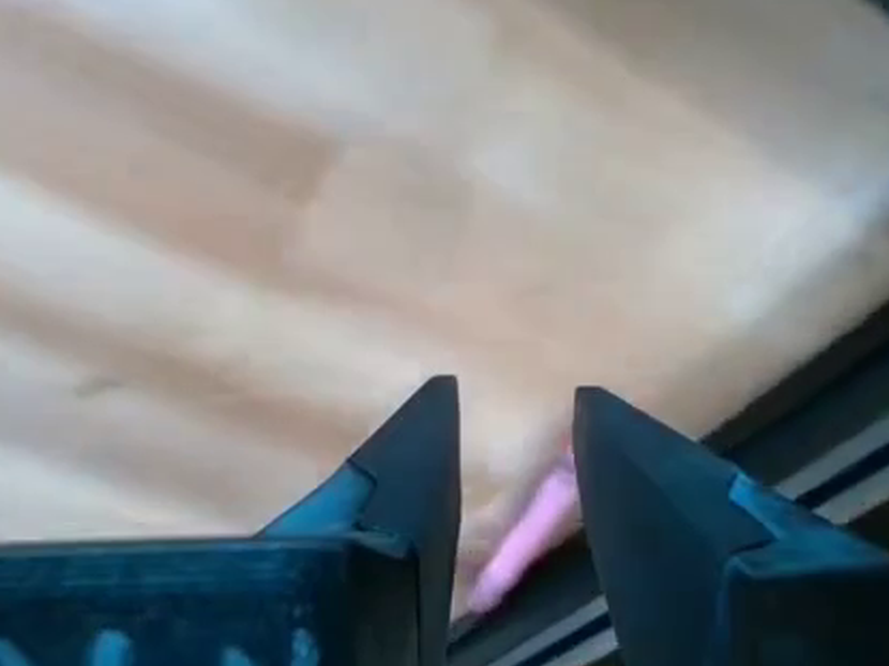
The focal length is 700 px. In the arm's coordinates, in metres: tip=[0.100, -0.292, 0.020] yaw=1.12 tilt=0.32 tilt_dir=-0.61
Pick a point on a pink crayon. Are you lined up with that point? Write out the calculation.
Pink crayon: at (508, 536)
Where the gripper would land: (533, 296)
Error right in the picture ≈ -0.001 m
Error up in the picture ≈ -0.082 m
Picture right, in the arm's axes = (cos(yaw), sin(yaw)) = (cos(1.12), sin(1.12)) = (0.436, 0.900)
Picture up, in the arm's axes = (-sin(yaw), cos(yaw)) = (-0.900, 0.436)
Move = error right * picture right + error up * picture up = -0.001 * (0.436, 0.900) + (-0.082) * (-0.900, 0.436) = (0.073, -0.037) m
New position = tip + move = (0.100, -0.292) + (0.073, -0.037) = (0.173, -0.329) m
Distance to move = sqrt(0.073^2 + (-0.037)^2) = 0.082 m
Lined up (within 0.02 m)? 0.082 >= 0.02, so no
